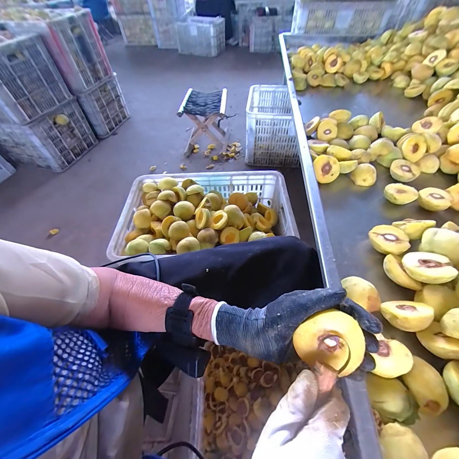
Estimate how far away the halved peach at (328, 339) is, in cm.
23.2
